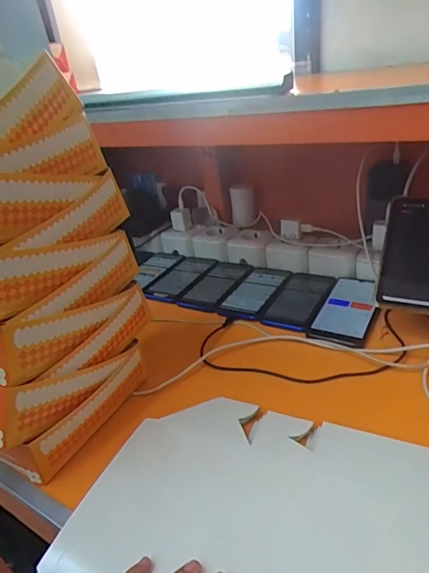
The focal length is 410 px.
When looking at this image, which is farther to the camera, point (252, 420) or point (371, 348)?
point (371, 348)

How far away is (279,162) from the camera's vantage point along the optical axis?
811 mm

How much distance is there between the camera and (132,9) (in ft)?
3.991

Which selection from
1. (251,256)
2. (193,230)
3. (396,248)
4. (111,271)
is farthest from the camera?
(193,230)

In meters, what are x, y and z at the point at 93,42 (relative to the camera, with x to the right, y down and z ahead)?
(-0.306, -0.614, 1.034)

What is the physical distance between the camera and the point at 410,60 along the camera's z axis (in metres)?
0.646

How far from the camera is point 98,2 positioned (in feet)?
3.648

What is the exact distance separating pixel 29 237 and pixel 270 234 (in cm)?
53.9

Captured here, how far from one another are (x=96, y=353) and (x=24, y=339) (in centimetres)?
8.5

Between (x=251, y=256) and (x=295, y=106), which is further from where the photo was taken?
(x=251, y=256)

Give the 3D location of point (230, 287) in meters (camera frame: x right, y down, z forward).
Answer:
(0.028, 0.002, 0.717)

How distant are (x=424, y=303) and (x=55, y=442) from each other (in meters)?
0.463

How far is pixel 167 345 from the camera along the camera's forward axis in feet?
1.975

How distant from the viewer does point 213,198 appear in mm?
862

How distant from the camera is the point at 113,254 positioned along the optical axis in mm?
442

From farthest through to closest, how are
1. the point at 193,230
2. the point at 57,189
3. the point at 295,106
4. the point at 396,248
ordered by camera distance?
1. the point at 193,230
2. the point at 396,248
3. the point at 295,106
4. the point at 57,189

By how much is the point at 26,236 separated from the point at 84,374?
6.03 inches

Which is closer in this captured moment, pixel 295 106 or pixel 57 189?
pixel 57 189

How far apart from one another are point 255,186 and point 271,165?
0.054 meters

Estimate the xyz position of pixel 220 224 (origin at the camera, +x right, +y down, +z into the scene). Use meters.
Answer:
(0.014, -0.130, 0.861)

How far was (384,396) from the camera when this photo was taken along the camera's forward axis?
45.7cm

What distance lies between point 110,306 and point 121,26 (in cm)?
108.0

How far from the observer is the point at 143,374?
51.9 cm
